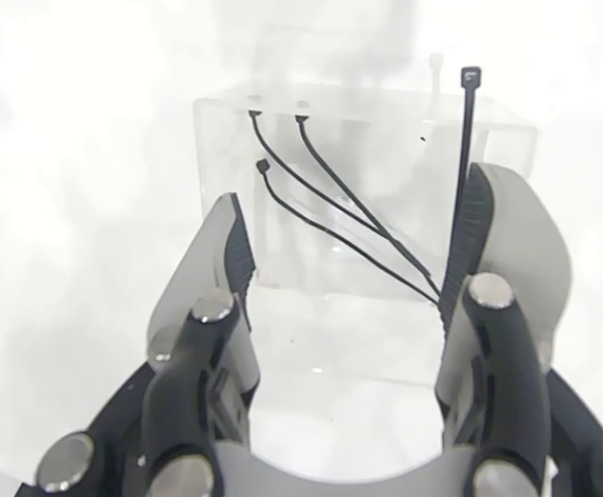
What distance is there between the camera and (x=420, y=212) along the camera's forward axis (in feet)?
0.52

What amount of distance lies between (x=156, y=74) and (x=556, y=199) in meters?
0.15

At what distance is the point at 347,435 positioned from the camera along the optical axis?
0.734 ft

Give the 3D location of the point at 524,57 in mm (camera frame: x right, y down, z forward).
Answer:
(73, -63, 124)

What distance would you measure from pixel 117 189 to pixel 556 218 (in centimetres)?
17.4

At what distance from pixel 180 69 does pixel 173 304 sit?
0.09m

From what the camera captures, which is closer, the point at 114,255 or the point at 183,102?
the point at 183,102

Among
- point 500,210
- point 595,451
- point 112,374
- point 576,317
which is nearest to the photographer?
point 595,451

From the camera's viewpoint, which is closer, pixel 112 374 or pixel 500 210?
pixel 500 210

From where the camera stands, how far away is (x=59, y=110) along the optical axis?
0.17 m

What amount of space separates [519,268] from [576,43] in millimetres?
87

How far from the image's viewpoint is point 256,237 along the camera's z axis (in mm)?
179

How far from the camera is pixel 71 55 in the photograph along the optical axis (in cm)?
15.7

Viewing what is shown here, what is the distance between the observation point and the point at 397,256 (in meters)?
0.17

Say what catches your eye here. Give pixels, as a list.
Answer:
- upright zip tie (469, 132)

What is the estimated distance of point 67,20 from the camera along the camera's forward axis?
0.15 m

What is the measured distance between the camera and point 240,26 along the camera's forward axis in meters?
0.14

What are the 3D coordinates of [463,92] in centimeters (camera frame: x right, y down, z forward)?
(5.5, -5.3, 13.3)
